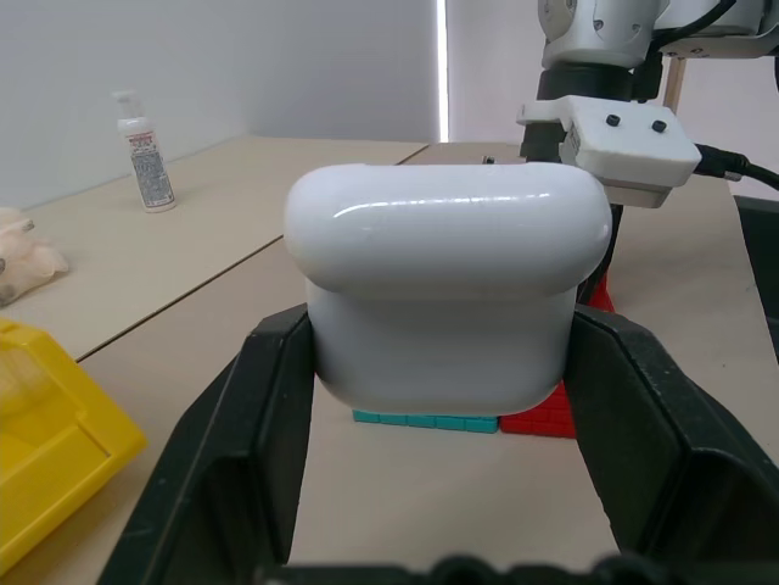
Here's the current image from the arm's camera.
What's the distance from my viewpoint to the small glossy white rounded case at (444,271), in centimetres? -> 8 cm
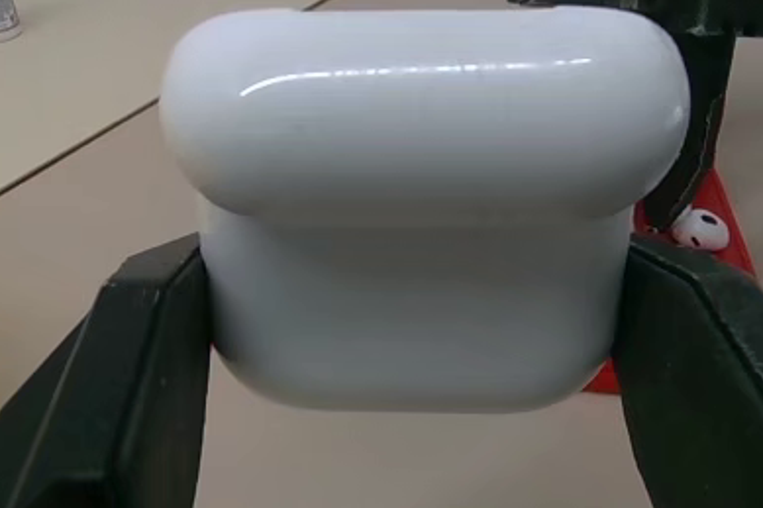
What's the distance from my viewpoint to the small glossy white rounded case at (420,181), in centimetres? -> 8 cm
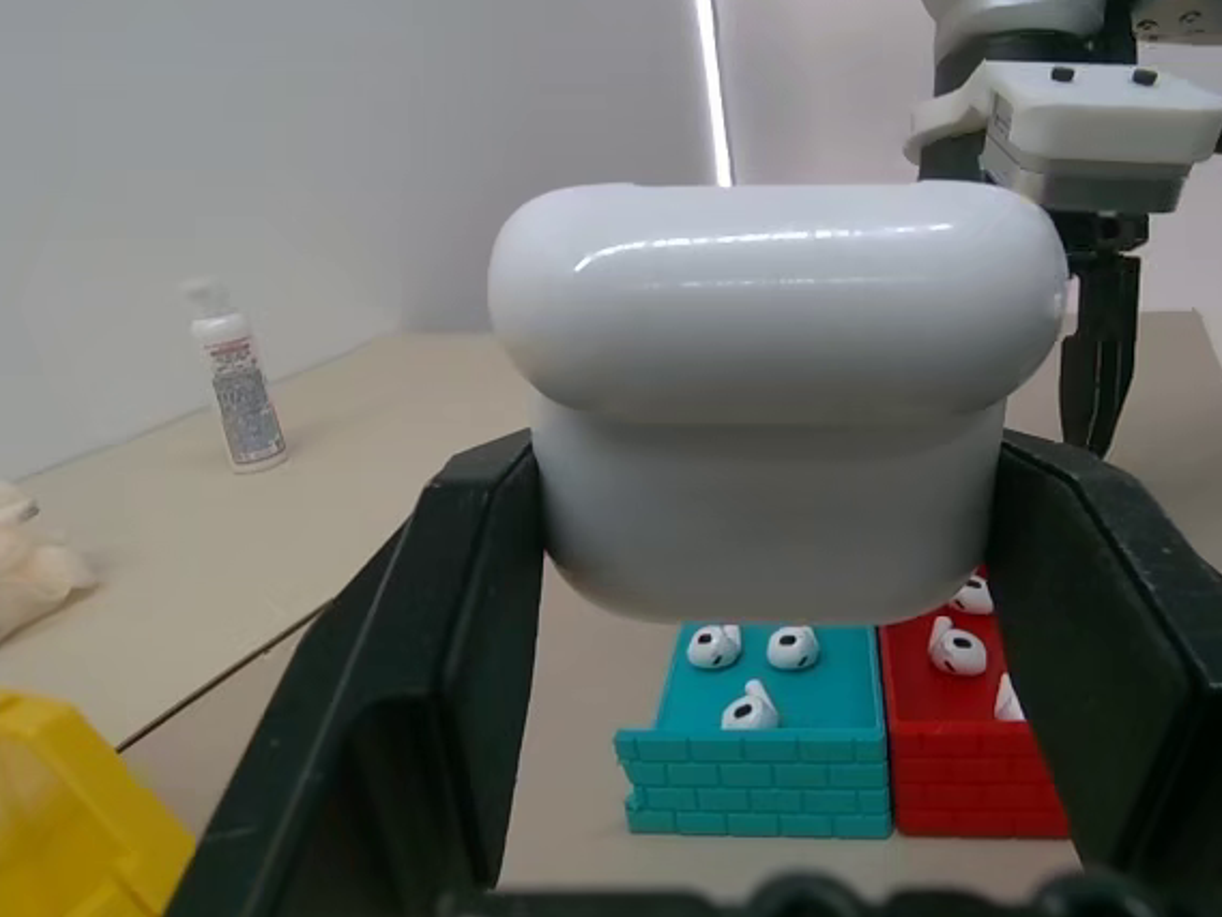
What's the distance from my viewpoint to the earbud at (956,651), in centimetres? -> 26 cm
